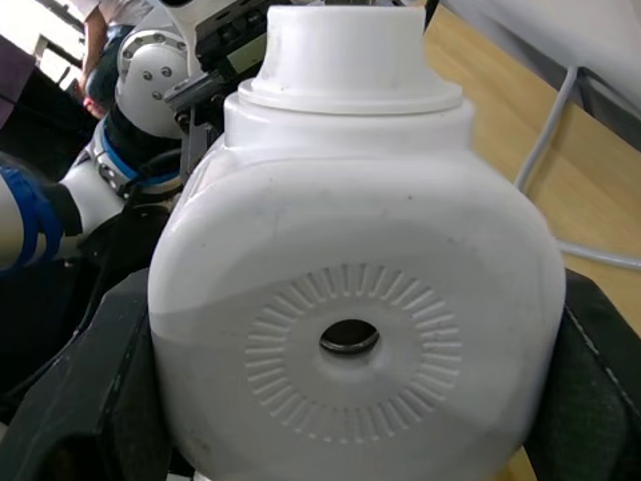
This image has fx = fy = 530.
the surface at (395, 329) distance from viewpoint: 71 mm
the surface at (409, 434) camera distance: 78 mm
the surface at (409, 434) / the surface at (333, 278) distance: 29 mm
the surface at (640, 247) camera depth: 334 mm
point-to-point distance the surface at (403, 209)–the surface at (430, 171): 6 mm
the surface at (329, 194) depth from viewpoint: 62 mm
